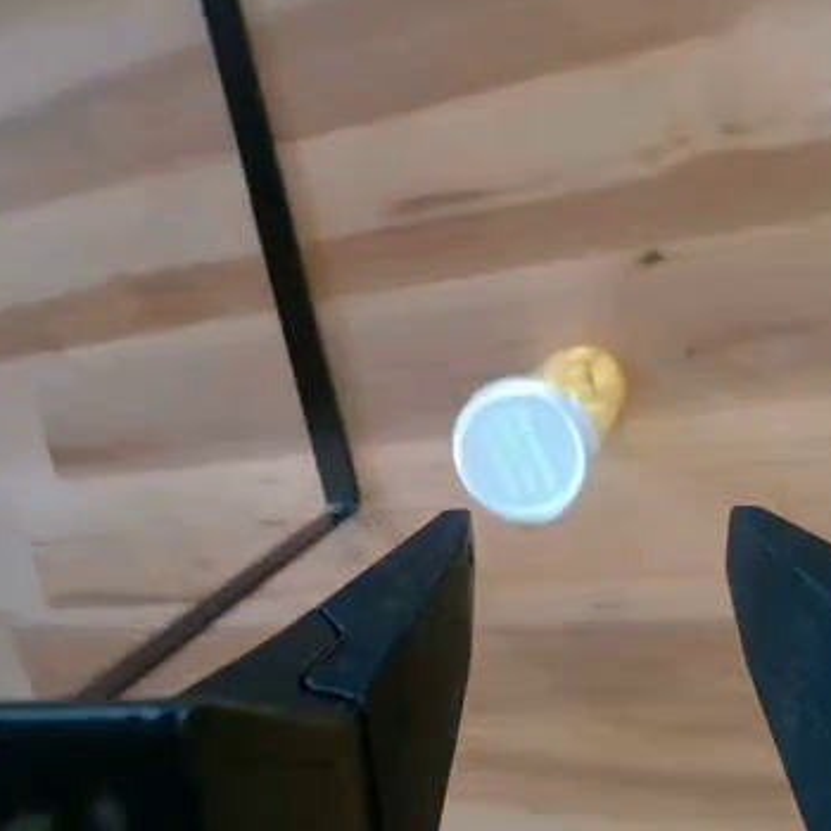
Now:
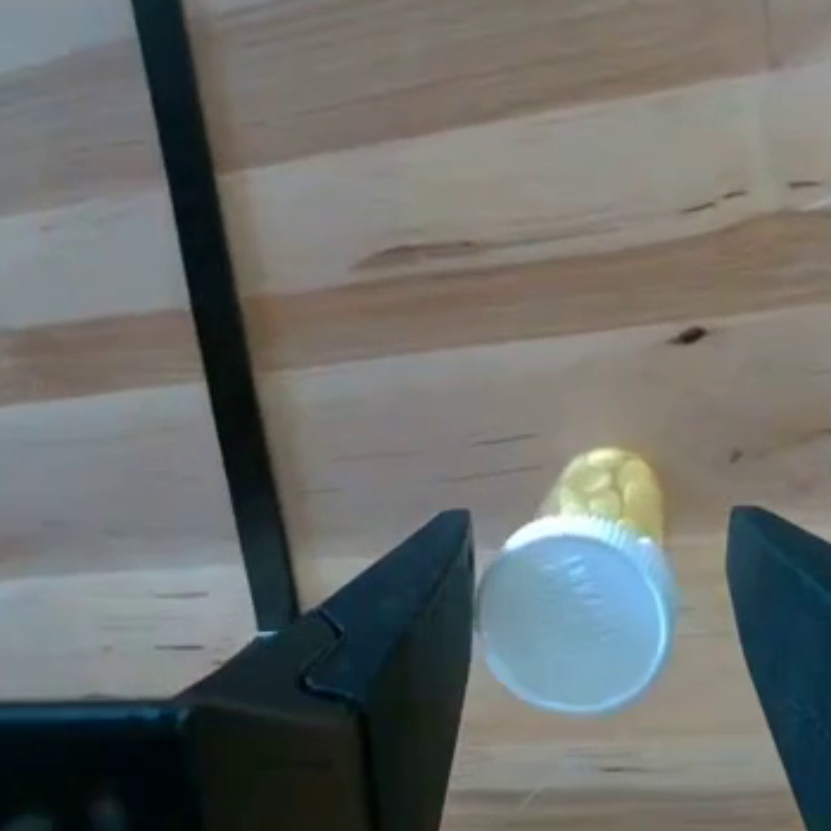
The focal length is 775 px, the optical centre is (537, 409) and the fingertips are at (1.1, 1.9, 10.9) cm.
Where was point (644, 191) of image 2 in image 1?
[609, 141]
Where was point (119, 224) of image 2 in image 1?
[204, 189]
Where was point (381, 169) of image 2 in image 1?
[403, 135]
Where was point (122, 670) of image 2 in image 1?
[226, 542]
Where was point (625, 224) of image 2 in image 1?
[596, 169]
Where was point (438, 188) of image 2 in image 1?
[448, 148]
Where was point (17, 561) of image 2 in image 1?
[146, 459]
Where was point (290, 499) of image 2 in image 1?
[346, 402]
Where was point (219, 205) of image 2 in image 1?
[280, 170]
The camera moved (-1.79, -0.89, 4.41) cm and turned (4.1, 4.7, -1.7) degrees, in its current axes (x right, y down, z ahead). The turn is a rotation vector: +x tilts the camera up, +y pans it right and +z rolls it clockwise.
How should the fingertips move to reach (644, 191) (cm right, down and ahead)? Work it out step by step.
Same point in image 1: (609, 141)
Lens distortion: small
Without the rotation = (609, 141) rotated by (-4.1, -4.7, 1.7) degrees = (551, 204)
Disparity in x = 551 − 644 = -93 px
Pixels from centre = 551 − 537 = 14 px
Depth = (focal length × move right − pixels from centre × move ahead) ÷ disparity = (775 × (-1.79) − 14 × 4.41) ÷ (-93) = (-1387.25 − 61.74) ÷ (-93) = -1448.99 ÷ (-93) = 15.6 cm
Right of the camera = (x − centre x) × depth ÷ focal length = (644 − 537) × 15.6 ÷ 775 = 2.2 cm
Down from the camera = (y − centre y) × depth ÷ focal length = (191 − 409) × 15.6 ÷ 775 = -4.4 cm
Offset = (right, down, depth) − fingertips = (2.2, -4.4, 15.6) − (1.1, 1.9, 10.9) = (1.1, -6.3, 4.7) cm
Between the fingers? no
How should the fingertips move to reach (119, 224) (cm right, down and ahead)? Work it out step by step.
Same point in image 1: (204, 189)
Lens distortion: small
Without the rotation = (204, 189) rotated by (-4.1, -4.7, 1.7) degrees = (139, 230)
Disparity in x = 139 − 119 = 20 px
Pixels from centre = 139 − 537 = -398 px
Depth = (focal length × move right − pixels from centre × move ahead) ÷ disparity = (775 × (-1.79) − (-398) × 4.41) ÷ 20 = (-1387.25 − (-1755.18)) ÷ 20 = 367.93 ÷ 20 = 18.4 cm
Right of the camera = (x − centre x) × depth ÷ focal length = (119 − 537) × 18.4 ÷ 775 = -9.9 cm
Down from the camera = (y − centre y) × depth ÷ focal length = (224 − 409) × 18.4 ÷ 775 = -4.4 cm
Offset = (right, down, depth) − fingertips = (-9.9, -4.4, 18.4) − (1.1, 1.9, 10.9) = (-11.0, -6.3, 7.5) cm
Between the fingers? no
